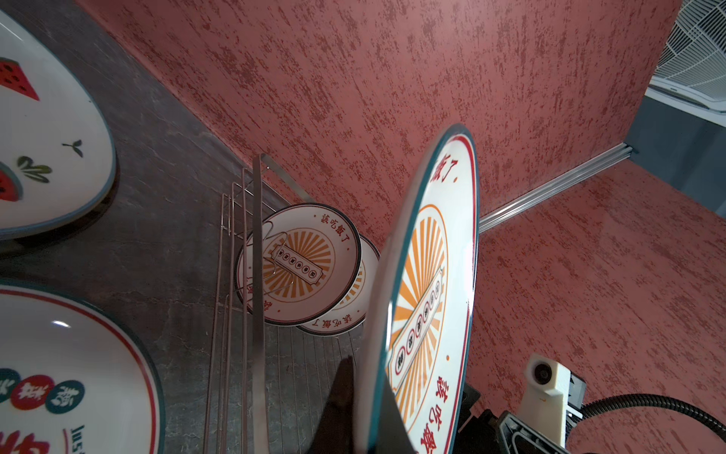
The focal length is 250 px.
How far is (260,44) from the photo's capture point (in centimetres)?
43.2

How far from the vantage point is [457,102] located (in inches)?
22.71

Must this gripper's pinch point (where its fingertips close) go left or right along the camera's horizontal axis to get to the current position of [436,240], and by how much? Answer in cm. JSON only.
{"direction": "right", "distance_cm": 5.0}

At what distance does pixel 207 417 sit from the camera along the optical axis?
22.8 cm

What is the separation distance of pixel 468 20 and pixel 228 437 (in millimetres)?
684

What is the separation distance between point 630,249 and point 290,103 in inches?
37.28

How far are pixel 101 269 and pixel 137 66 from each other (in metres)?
0.322

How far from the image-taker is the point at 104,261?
0.238 metres

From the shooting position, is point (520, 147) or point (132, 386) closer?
point (132, 386)

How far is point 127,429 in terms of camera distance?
0.185 metres

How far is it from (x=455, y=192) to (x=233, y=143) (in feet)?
1.682

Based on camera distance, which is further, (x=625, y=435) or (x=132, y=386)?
(x=625, y=435)

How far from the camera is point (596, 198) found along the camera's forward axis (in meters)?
0.802

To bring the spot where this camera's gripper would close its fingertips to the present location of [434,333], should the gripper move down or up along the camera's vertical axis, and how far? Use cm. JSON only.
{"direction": "down", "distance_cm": 2.3}

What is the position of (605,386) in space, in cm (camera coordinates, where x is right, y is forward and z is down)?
(57.4, 59.3, 35.0)

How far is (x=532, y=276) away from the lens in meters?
0.777

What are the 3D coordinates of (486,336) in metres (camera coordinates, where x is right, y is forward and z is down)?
(0.373, 0.756, 0.307)

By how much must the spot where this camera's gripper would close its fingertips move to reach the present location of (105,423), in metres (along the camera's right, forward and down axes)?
(-0.179, 0.086, 0.080)

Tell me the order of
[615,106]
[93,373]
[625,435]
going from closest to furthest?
1. [93,373]
2. [625,435]
3. [615,106]

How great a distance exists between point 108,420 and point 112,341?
50mm

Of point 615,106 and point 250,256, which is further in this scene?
point 615,106

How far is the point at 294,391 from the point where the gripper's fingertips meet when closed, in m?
0.349

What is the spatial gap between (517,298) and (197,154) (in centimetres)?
87.8

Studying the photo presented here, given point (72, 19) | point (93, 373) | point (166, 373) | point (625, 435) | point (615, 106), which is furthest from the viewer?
point (615, 106)

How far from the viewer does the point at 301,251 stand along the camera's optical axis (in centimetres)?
37.9

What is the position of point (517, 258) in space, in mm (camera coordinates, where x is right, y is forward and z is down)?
(507, 822, 99)

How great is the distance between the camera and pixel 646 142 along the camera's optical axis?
769 millimetres
